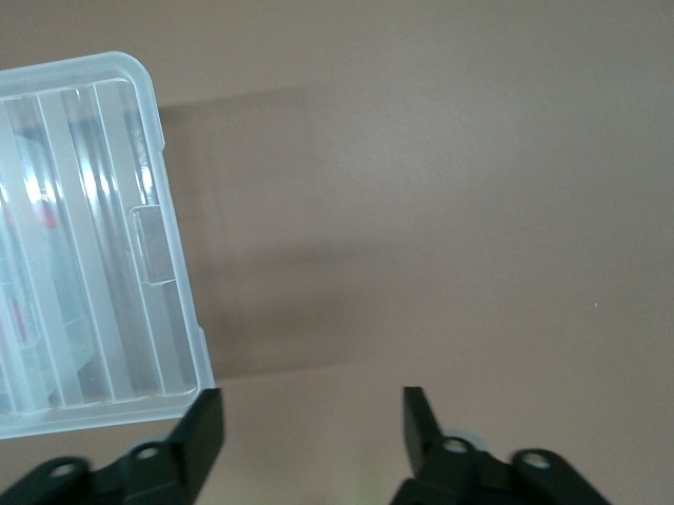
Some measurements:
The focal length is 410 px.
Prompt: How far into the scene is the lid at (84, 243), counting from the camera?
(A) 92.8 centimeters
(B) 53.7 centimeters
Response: (B)

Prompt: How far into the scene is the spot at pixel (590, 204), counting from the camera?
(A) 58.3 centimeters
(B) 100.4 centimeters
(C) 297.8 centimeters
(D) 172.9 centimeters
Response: (A)

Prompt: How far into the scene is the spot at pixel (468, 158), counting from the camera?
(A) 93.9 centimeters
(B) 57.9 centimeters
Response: (B)

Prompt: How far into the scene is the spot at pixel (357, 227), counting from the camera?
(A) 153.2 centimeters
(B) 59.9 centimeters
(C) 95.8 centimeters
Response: (B)

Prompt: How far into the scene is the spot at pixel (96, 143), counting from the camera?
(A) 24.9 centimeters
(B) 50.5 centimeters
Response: (B)

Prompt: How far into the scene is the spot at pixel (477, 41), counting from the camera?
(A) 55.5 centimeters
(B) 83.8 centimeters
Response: (A)

